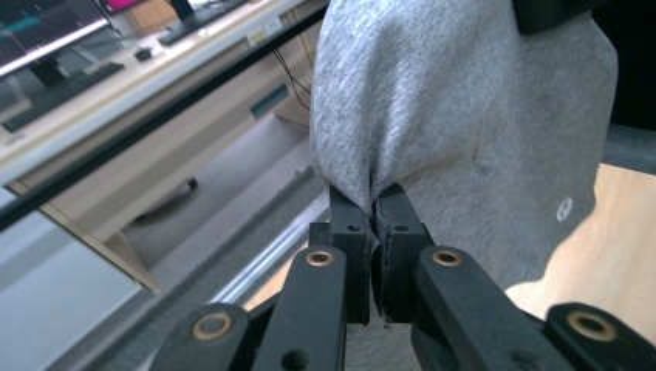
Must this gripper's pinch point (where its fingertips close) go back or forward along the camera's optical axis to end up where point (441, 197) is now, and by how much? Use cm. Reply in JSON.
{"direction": "forward", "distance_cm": 3.4}

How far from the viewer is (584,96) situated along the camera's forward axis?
178 mm

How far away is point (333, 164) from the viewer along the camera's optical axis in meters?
0.099

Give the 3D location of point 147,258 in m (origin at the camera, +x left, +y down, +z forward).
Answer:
(0.855, 0.347, 1.578)

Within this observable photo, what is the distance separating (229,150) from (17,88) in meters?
0.982

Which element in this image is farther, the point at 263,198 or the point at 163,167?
the point at 263,198

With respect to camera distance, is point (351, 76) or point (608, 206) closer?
point (351, 76)

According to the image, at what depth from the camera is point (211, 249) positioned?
149.3 cm

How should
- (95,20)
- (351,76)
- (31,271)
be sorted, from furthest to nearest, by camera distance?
(95,20) → (31,271) → (351,76)

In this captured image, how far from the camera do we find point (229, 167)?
75.28 inches

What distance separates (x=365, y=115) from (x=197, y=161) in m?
1.409

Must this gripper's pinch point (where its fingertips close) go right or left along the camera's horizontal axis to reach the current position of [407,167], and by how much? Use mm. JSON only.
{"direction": "right", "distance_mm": 18}

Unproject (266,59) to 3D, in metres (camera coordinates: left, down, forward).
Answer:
(0.267, -0.544, 1.443)

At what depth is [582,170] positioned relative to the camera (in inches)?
7.84

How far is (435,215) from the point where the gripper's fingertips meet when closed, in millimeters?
53

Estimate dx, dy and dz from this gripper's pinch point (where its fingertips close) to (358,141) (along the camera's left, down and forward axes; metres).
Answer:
(0.001, -0.020, -0.017)

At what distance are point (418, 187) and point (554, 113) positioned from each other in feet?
0.335

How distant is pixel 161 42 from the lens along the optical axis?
52.27 inches

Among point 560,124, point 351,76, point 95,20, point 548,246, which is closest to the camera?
point 351,76

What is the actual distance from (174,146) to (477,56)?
135.0 centimetres

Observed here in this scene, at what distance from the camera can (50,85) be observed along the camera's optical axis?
1351mm

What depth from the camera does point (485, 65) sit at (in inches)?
5.14

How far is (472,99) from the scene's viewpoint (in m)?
0.129

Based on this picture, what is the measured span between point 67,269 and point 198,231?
53.8 cm

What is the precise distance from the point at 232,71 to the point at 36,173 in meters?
0.684

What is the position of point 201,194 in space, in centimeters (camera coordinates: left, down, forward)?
(68.3, 4.5, 180.7)

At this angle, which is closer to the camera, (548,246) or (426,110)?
(426,110)
